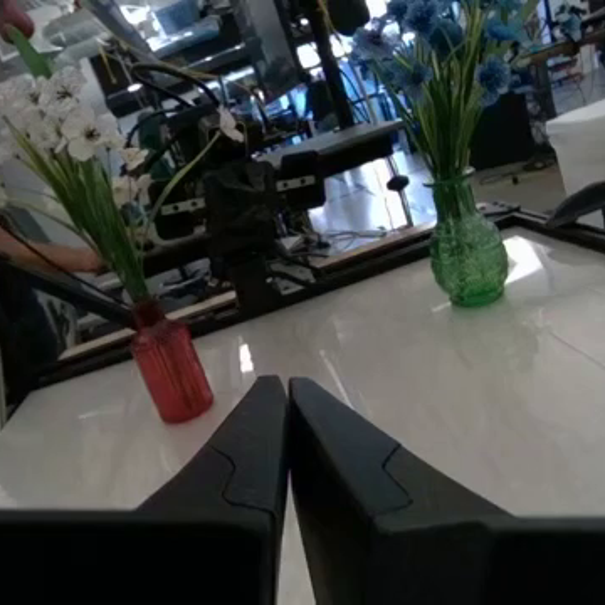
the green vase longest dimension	0.127m
